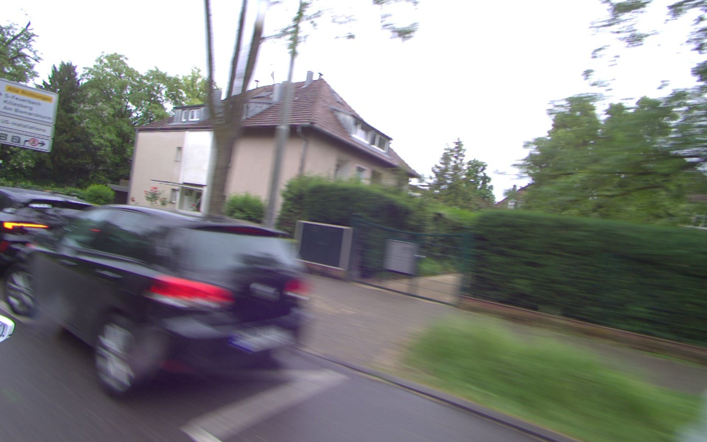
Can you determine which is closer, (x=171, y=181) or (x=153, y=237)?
(x=153, y=237)

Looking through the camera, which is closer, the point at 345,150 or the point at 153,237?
the point at 153,237

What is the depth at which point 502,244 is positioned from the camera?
24.9ft

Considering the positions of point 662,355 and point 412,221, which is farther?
point 412,221

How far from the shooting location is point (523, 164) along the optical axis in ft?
37.9

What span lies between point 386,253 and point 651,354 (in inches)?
244

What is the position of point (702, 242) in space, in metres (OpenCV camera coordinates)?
(5.75, 0.18, 6.02)

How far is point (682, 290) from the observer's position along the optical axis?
6.12 meters

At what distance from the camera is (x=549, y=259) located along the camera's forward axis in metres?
7.11

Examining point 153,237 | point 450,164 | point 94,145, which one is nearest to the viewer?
point 153,237

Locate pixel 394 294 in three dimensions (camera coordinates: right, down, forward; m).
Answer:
(0.93, 1.45, 8.60)

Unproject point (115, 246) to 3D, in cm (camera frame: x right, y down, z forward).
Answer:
(-212, 13, 321)

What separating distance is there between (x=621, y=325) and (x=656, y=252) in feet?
4.54

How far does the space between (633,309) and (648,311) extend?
20 centimetres

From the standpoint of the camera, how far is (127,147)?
33763 mm

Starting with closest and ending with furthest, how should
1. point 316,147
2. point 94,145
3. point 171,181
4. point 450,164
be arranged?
point 316,147 < point 171,181 < point 450,164 < point 94,145

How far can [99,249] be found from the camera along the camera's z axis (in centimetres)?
341

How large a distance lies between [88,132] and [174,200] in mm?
15870

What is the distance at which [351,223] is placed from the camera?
10188 millimetres

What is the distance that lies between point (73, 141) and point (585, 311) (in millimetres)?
40100

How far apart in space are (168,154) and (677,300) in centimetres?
2597

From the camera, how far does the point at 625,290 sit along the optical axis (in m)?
6.51

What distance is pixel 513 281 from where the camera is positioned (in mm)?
7451
